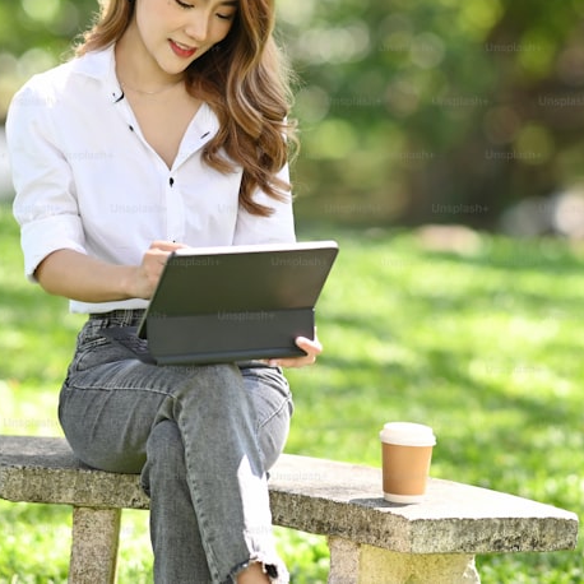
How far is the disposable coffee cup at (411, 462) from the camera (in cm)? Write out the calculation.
Edges: (407, 422), (407, 502)
Physical size ~ 17.8 cm
Size in pixels = 502 - 422 = 80 px
Focal length ~ 2730 px
Depth = focal length * physical size / size in pixels = 2730 * 17.8 / 80 = 607.4 cm
